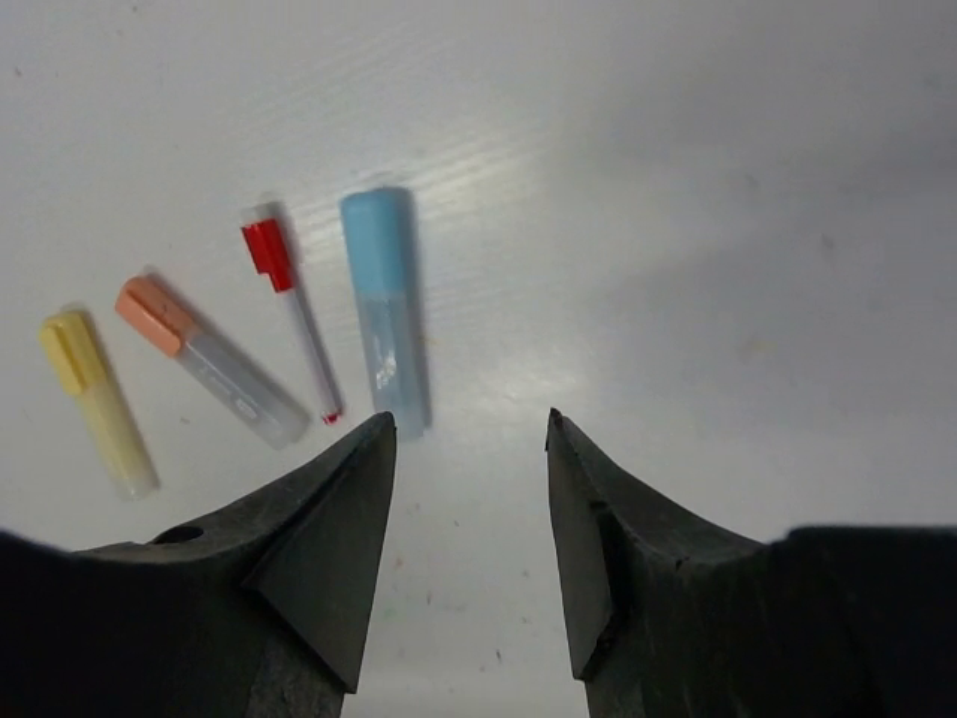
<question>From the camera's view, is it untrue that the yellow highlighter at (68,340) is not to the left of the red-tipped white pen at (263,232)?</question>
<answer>yes</answer>
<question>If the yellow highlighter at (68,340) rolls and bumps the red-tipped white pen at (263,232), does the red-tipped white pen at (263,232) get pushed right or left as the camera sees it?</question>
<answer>right</answer>
